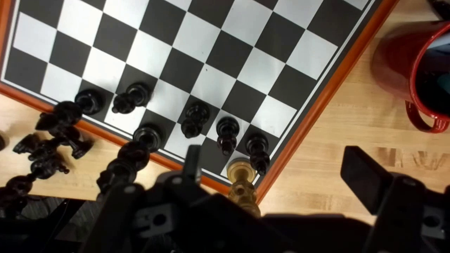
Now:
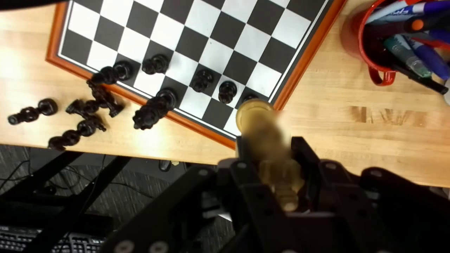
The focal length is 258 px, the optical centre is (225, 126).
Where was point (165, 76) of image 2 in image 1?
[146, 109]
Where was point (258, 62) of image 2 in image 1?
[267, 94]
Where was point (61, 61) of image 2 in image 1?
[5, 87]
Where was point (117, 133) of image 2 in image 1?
[84, 174]
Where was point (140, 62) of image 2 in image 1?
[113, 91]
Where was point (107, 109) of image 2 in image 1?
[70, 147]
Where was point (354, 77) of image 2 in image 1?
[384, 114]
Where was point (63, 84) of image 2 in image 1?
[11, 114]
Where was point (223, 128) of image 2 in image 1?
[219, 174]
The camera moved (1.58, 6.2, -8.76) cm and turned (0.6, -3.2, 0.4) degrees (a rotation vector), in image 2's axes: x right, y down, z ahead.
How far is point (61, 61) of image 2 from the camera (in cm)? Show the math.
In image 1: (5, 87)
Lens distortion: small
Without the rotation = (5, 87) rotated by (-0.6, 3.2, -0.4) degrees = (29, 93)
Parallax in x = 29 - 61 = -32 px
Pixels from centre = 29 - 225 = -196 px
Depth = (focal length × move right - pixels from centre × move ahead) / parallax = (258 × 1.58 - (-196) × (-8.76)) / (-32) = (407.64 - 1716.96) / (-32) = -1309.32 / (-32) = 40.9 cm
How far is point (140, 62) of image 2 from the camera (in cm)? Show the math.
In image 1: (113, 91)
Lens distortion: small
Without the rotation = (113, 91) rotated by (-0.6, 3.2, -0.4) degrees = (130, 95)
Parallax in y = 95 - 62 = 33 px
Pixels from centre = 95 - 126 = -31 px
Depth = (focal length × move down - pixels from centre × move ahead) / parallax = (258 × 6.2 - (-31) × (-8.76)) / 33 = (1599.6 - 271.56) / 33 = 1328.04 / 33 = 40.2 cm
